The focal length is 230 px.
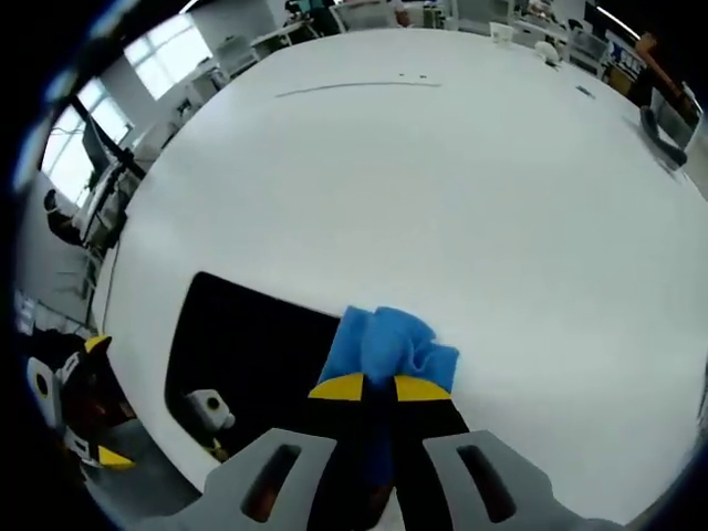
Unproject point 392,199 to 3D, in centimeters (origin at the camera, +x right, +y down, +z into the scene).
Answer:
(2.0, -5.6, 18.2)

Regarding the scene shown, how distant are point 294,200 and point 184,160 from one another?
1.182 ft

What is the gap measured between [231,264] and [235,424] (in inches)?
5.50

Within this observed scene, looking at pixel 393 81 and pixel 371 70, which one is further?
pixel 371 70

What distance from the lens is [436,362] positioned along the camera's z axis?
0.359 feet

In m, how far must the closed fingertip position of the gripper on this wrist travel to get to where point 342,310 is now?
0.048

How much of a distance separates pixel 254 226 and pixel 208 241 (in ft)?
0.217

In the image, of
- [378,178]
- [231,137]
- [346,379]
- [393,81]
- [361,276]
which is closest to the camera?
[346,379]

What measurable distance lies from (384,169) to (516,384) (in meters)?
0.201

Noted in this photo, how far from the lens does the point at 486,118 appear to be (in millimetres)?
209

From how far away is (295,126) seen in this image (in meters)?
0.258

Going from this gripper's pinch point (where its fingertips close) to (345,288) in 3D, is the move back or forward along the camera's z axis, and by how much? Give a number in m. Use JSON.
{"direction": "forward", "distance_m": 0.034}

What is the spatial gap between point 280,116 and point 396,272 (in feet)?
1.006

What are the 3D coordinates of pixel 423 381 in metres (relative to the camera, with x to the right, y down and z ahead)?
(0.026, 0.051, 0.095)

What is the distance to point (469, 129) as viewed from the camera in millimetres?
203

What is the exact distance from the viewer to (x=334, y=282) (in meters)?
0.164

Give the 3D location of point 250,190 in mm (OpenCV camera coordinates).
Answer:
(-128, -86, 223)

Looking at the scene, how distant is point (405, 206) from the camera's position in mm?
178

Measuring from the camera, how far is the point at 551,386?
0.108 m

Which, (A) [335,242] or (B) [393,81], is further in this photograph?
(B) [393,81]

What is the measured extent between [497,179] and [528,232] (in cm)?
5.7

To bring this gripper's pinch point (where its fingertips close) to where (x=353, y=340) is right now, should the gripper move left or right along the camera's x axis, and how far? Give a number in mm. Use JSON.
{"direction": "left", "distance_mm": 18}

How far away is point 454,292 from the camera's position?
0.481ft

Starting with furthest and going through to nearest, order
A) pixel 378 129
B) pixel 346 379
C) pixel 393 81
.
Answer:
pixel 393 81
pixel 378 129
pixel 346 379

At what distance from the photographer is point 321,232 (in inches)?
7.17

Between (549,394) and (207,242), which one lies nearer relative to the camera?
(549,394)

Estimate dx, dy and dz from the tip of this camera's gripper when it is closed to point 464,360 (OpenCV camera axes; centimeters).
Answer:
(4.9, 0.1, 0.2)
